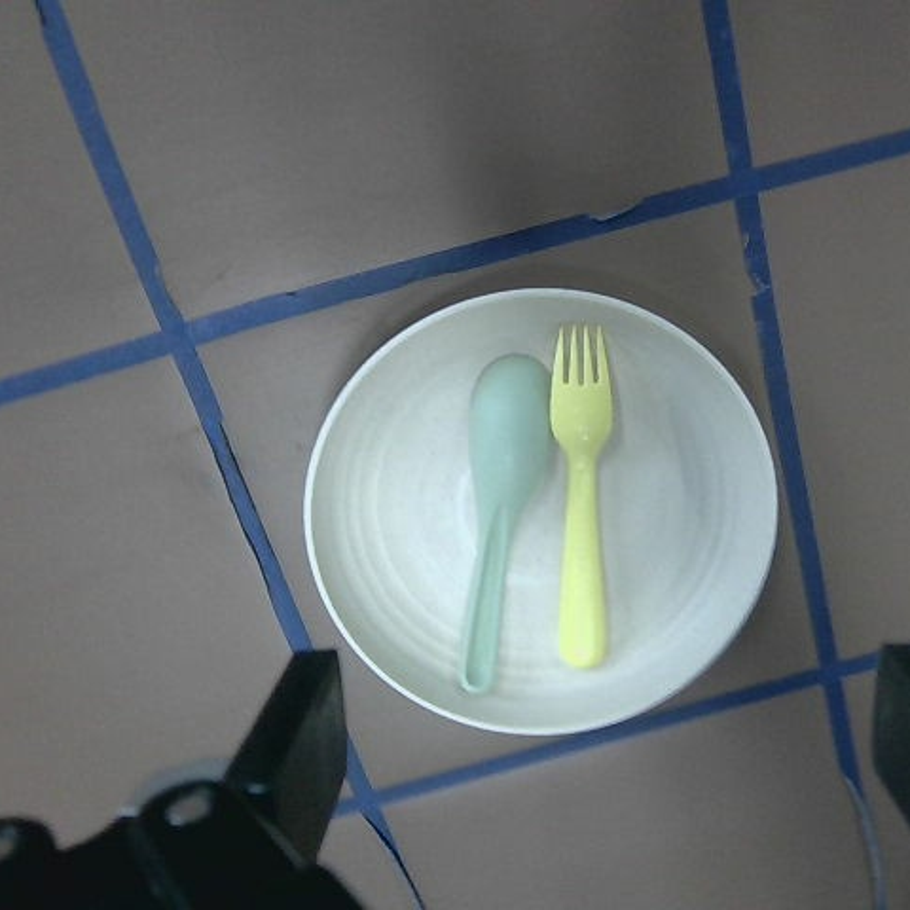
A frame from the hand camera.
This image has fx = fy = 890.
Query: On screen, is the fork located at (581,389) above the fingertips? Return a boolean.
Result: True.
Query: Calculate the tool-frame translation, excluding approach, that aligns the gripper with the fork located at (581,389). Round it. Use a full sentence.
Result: Aligning the claw with the fork located at (581,389) in the tool frame takes 0 centimeters left and 2 centimeters up.
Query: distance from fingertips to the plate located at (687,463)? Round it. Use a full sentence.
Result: From the fingertips, the distance to the plate located at (687,463) comes to 25 centimeters.
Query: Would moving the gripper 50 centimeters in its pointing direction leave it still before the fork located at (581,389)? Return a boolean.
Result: false
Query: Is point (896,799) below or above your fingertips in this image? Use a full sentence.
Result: Point (896,799) appears below the fingertips in the image.
